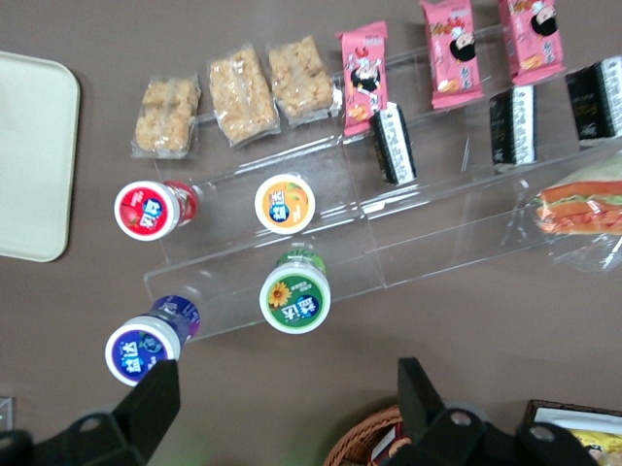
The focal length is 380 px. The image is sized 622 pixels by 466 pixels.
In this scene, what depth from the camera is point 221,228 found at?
0.516m

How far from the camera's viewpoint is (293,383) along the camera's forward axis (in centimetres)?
54.9

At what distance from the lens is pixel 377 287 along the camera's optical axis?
52.7 centimetres

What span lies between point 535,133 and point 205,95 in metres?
0.389

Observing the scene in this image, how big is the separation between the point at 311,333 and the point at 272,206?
26.1 cm

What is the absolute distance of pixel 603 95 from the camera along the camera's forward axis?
355 mm

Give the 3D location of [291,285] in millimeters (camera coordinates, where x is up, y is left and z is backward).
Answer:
(-40, 19, -287)

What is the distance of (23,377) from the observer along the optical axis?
548mm

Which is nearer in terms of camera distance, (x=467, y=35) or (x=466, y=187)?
(x=467, y=35)

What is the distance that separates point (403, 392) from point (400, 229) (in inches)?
15.87

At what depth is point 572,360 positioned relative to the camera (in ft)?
1.785

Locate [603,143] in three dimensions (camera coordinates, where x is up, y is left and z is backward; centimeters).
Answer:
(9.1, -29.0, -37.3)

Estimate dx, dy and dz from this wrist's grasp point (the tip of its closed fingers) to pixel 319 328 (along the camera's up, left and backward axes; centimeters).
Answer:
(-8.3, -1.5, -38.3)

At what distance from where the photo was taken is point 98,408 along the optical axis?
0.555 meters

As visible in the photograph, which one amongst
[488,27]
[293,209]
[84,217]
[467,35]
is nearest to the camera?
[293,209]

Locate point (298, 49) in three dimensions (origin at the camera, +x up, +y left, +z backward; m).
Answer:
(0.225, 0.020, -0.455)

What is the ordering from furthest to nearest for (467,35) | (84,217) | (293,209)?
1. (84,217)
2. (467,35)
3. (293,209)

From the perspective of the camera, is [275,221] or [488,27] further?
[488,27]

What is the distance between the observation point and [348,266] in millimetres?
523

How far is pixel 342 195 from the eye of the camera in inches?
19.95

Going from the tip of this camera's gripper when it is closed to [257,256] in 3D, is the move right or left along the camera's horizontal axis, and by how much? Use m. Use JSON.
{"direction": "left", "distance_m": 0.071}

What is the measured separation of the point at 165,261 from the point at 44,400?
28.8 cm

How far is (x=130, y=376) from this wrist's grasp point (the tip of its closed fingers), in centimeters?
20.9

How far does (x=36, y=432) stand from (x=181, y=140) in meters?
0.501

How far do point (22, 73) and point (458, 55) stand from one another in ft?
1.794

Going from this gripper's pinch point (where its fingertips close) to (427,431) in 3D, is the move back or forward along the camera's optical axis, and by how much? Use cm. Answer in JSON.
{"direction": "back", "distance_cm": 6.3}

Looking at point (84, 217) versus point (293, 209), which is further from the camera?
point (84, 217)
